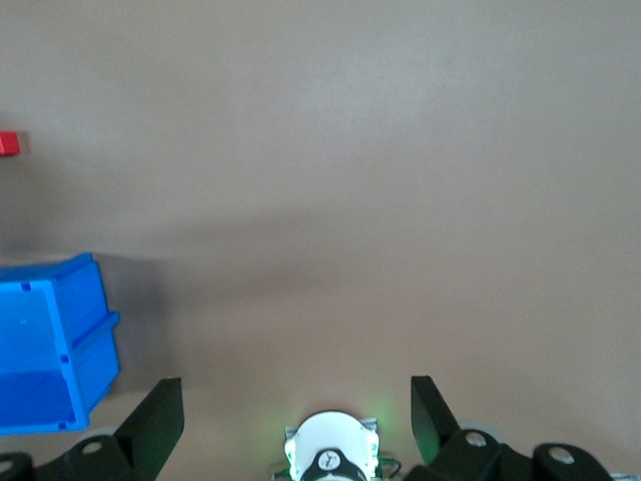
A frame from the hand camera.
> Tell me how far into the scene the red cube @ [8, 144] sits, measured from the camera. Report lengths in cm.
62.3 cm.
> Which is the more faraway one, the spot at pixel [156, 163] or the spot at pixel [252, 461]?
The spot at pixel [252, 461].
> Depth-wise, which is further back, the spot at pixel [473, 365] or the spot at pixel [249, 50]?
The spot at pixel [473, 365].
> Depth estimate for the spot at pixel [253, 277], please. Report lengths in cm.
69.9 cm.
> distance from the spot at pixel [156, 163] to the red cube @ [8, 144], in cm?
23.3 cm.
> What's the length of the vector from the spot at pixel [249, 50] to the spot at pixel [499, 222], in cm?
50.5 cm.
